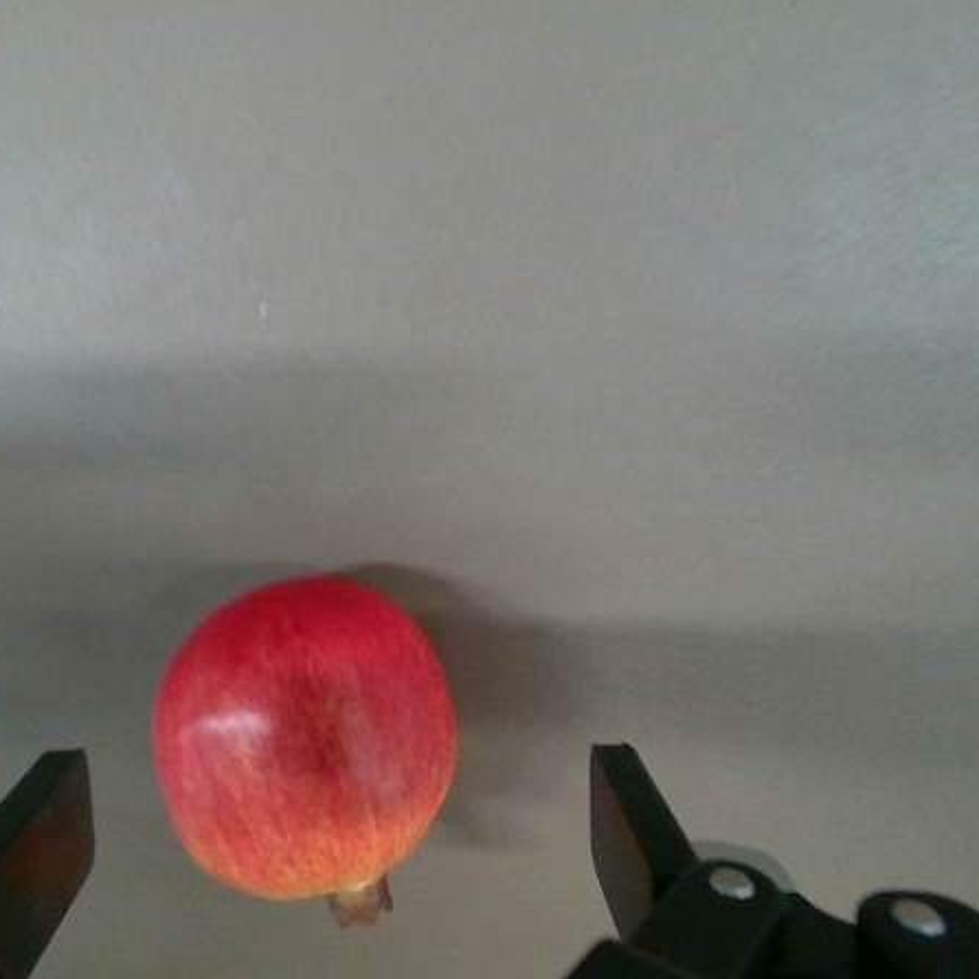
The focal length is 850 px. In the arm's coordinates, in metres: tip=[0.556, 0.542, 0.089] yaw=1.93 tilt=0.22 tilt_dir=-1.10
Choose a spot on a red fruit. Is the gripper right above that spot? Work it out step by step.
Red fruit: pixel (306, 734)
Spot straight below the gripper: (375, 704)
Error right in the image ≈ -0.014 m
Error up in the image ≈ -0.005 m
Image right, in the arm's axes = (cos(yaw), sin(yaw)) = (cos(1.93), sin(1.93)) = (-0.352, 0.936)
Image up, in the arm's axes = (-sin(yaw), cos(yaw)) = (-0.936, -0.352)
Move = error right * image right + error up * image up = -0.014 * (-0.352, 0.936) + (-0.005) * (-0.936, -0.352) = (0.010, -0.011) m
Goal = tip + move = (0.556, 0.542) + (0.010, -0.011) = (0.566, 0.531) m
Length of the move = sqrt(0.010^2 + (-0.011)^2) = 0.015 m
Lined up (within 0.02 m)? 0.015 < 0.02, so yes
